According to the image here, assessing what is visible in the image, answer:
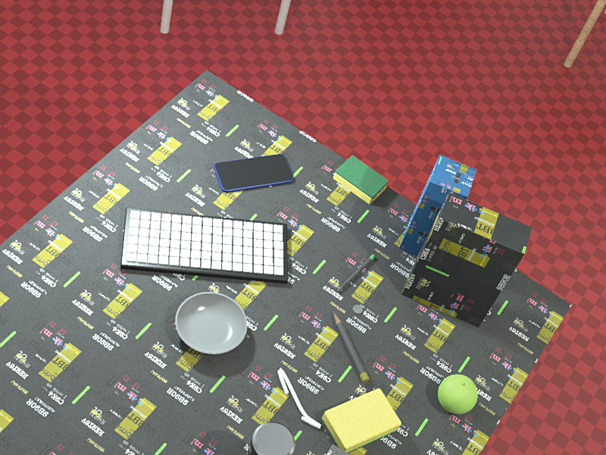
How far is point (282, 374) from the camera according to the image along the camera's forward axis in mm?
1802

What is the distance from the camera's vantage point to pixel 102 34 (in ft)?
10.912

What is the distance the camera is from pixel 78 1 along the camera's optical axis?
11.128ft

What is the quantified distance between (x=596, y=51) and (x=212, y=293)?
2382mm

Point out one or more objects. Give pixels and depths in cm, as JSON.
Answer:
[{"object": "keyboard", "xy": [204, 246], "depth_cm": 191.7}, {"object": "bowl", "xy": [210, 322], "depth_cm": 183.8}]

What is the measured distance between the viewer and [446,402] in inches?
70.67

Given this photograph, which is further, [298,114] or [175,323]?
[298,114]

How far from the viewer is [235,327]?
72.28 inches

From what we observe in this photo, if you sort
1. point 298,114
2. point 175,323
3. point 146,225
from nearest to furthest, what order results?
point 175,323 → point 146,225 → point 298,114

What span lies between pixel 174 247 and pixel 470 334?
1.852 feet

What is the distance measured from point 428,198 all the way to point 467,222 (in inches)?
5.17

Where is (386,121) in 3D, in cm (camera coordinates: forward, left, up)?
(334.4, -26.5, 33.5)

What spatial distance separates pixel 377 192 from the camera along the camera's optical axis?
2.067 meters

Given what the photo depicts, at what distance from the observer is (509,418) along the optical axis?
9.114 feet

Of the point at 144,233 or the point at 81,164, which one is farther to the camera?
the point at 81,164

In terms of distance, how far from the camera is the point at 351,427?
1.742m

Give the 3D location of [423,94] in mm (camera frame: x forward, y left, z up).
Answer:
(3452, -396, 435)

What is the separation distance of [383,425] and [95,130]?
164.3cm
